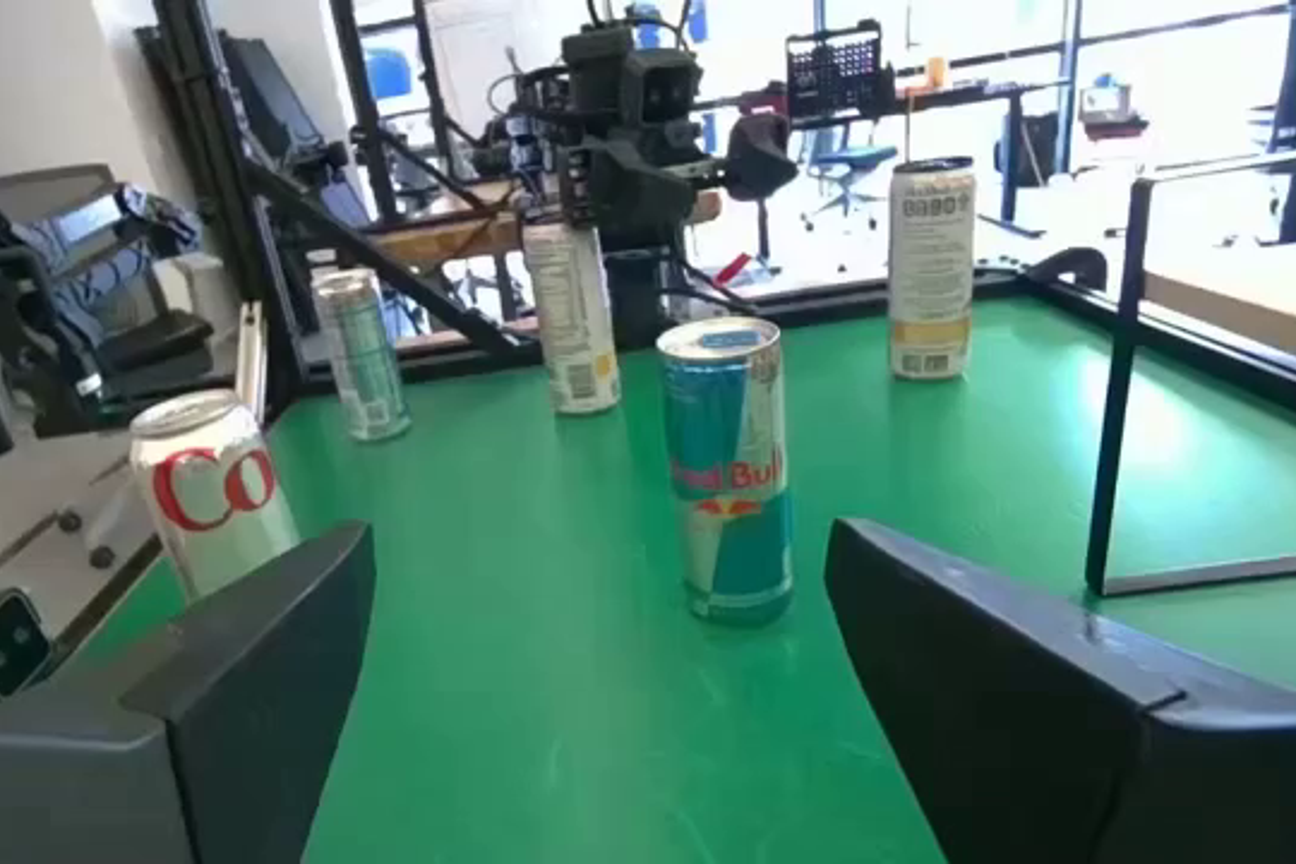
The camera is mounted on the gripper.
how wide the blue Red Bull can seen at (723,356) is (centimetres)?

4.8

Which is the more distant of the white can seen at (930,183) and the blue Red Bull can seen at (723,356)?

white can

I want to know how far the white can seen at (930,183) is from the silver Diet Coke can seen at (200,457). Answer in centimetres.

50.2

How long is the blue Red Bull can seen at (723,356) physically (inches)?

5.5

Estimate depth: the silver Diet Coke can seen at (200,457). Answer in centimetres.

37.5

